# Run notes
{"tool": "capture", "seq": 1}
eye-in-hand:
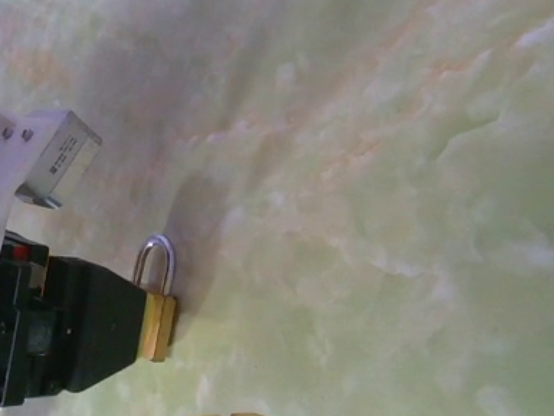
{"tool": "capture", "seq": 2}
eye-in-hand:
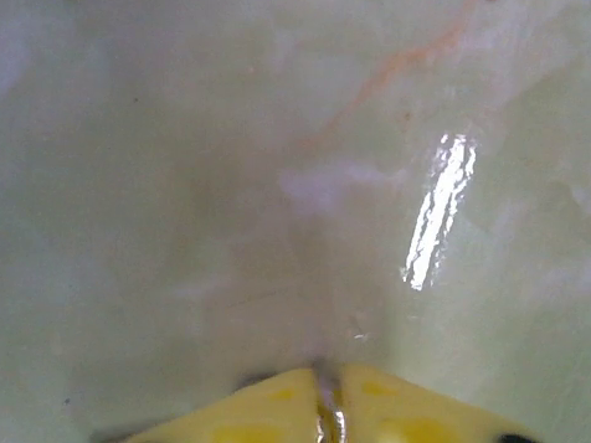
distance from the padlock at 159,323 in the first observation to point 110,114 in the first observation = 19.0 centimetres
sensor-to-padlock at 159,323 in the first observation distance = 31.1 centimetres
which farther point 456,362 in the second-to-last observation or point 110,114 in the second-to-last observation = Point 110,114 in the second-to-last observation
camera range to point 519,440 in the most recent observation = 6.3 centimetres
